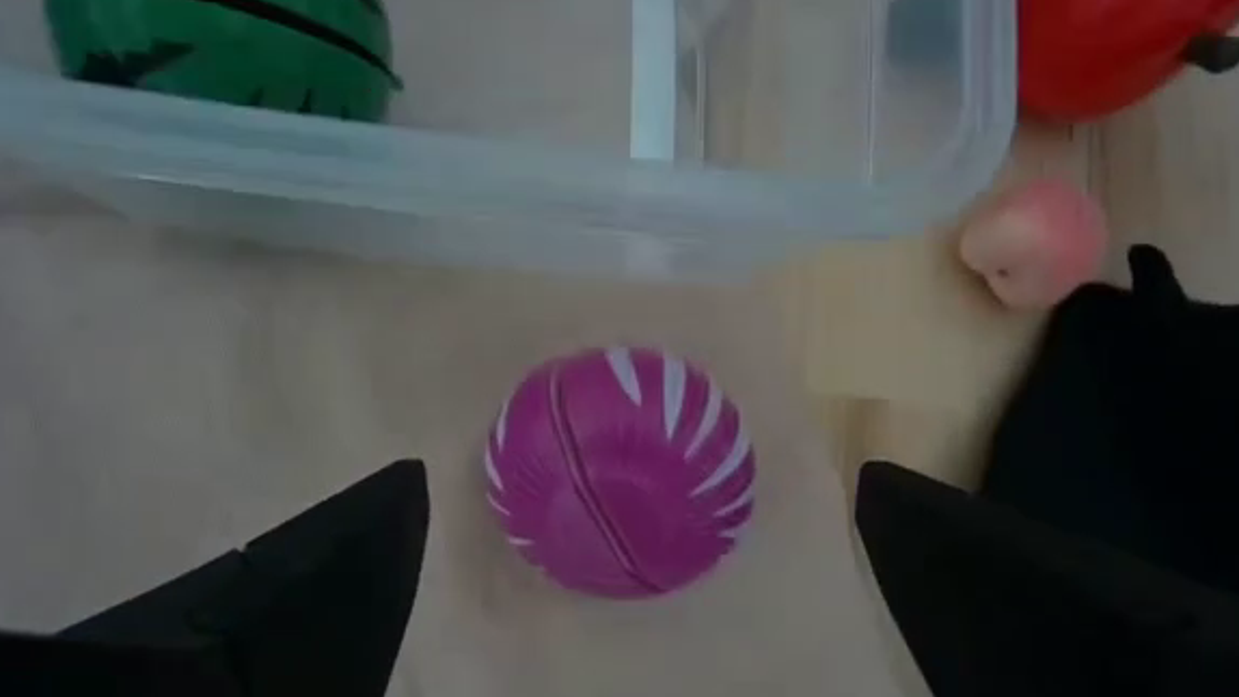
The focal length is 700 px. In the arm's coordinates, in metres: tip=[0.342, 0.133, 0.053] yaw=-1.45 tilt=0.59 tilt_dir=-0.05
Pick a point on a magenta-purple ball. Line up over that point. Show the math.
Magenta-purple ball: pixel (622, 471)
Spot straight below the gripper: (621, 508)
Offset right in the image ≈ 0.000 m
Offset up in the image ≈ 0.006 m
Image right, in the arm's axes = (cos(yaw), sin(yaw)) = (cos(-1.45), sin(-1.45)) = (0.121, -0.993)
Image up, in the arm's axes = (-sin(yaw), cos(yaw)) = (0.993, 0.121)
Move = offset right * image right + offset up * image up = 0.000 * (0.121, -0.993) + 0.006 * (0.993, 0.121) = (0.006, 0.001) m
New position = tip + move = (0.342, 0.133) + (0.006, 0.001) = (0.348, 0.134) m
Distance to move = sqrt(0.006^2 + 0.001^2) = 0.006 m
Lined up before the move (within 0.02 m)? 0.006 < 0.02, so yes
